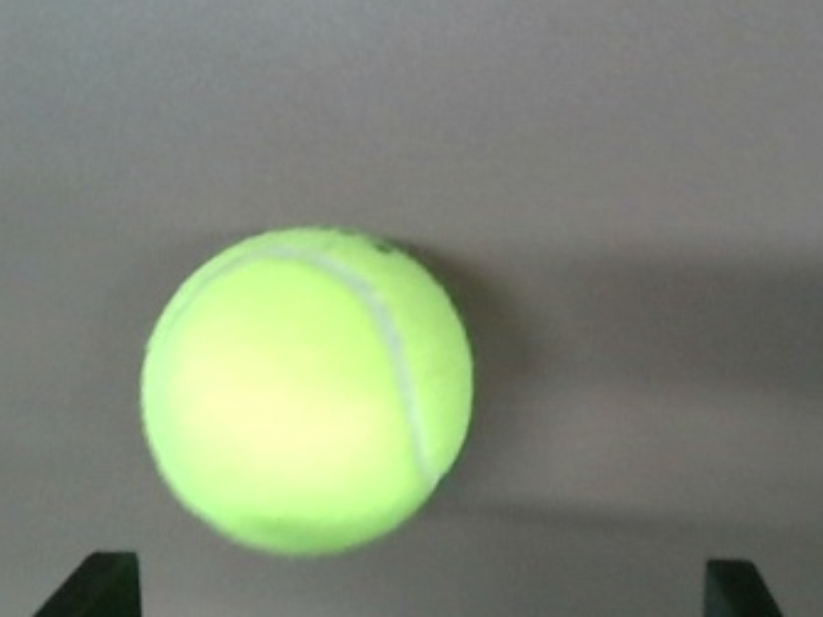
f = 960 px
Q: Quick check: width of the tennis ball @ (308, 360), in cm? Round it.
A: roughly 7 centimeters
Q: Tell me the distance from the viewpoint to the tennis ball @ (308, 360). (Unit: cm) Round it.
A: 18 centimeters from the camera.
